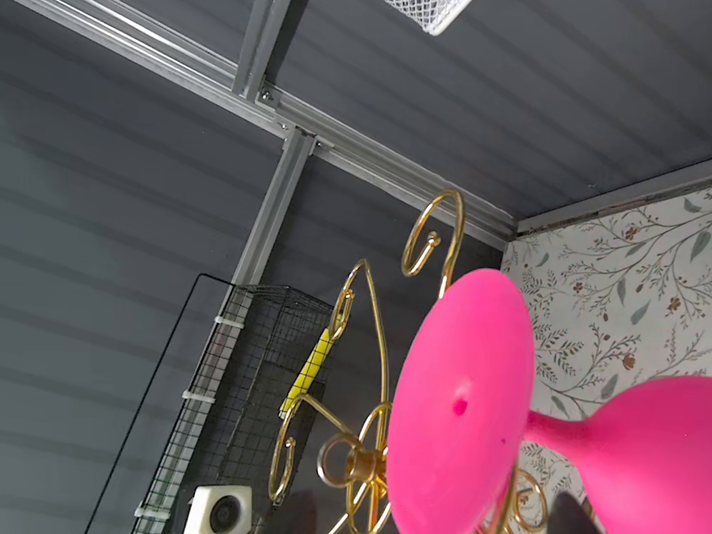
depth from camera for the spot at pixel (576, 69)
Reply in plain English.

44 cm from the camera.

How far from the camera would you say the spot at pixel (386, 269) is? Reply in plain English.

The camera is 75 cm from the spot at pixel (386, 269).

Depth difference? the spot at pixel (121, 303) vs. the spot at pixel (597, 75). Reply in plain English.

Close to 20 cm.

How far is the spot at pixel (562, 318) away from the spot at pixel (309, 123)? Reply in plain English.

It comes to 43 cm.

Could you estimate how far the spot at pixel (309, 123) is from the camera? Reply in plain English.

Looks like 70 cm.

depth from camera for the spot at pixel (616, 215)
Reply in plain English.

56 cm.

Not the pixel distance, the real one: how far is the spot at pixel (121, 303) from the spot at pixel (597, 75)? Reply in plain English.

~59 cm

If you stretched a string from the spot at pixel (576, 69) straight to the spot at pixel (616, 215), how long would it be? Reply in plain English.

Just about 21 cm.

